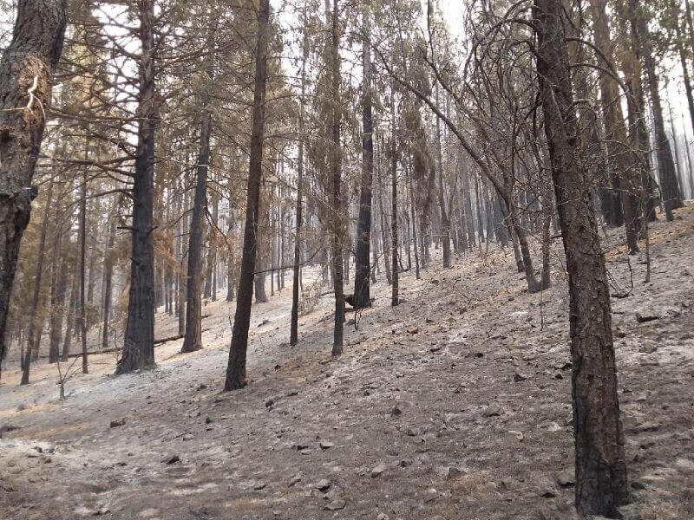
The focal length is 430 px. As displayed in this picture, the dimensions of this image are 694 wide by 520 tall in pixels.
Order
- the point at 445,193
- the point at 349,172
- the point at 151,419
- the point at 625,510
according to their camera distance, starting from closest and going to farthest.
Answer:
the point at 625,510 → the point at 151,419 → the point at 349,172 → the point at 445,193

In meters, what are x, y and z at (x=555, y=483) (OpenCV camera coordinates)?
(1.57, 1.68, 3.20)

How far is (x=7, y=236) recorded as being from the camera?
322 cm

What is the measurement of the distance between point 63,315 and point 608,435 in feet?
66.2

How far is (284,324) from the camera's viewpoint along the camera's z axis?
1689cm

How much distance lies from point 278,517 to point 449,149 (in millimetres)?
22498

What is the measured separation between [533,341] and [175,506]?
17.5 ft

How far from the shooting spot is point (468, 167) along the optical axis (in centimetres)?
2548

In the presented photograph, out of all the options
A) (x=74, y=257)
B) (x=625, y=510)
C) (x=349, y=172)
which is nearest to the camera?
(x=625, y=510)

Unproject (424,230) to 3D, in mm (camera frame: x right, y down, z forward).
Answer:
(2149, -828, 11805)

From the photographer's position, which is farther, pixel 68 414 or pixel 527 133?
pixel 68 414

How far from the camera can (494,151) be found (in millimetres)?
3496

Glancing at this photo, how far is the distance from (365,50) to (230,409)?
9.65 m

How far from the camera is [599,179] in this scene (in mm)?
3334

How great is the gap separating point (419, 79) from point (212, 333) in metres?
14.8

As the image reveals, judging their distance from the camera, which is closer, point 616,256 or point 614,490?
point 614,490

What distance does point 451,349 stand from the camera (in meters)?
7.55

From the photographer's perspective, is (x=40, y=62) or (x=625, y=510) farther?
(x=40, y=62)

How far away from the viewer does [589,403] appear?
271cm

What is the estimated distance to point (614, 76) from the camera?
114 inches

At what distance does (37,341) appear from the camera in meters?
22.1

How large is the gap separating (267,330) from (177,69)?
31.0 feet

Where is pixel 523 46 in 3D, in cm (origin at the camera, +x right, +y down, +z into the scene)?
(155, -188, 375)
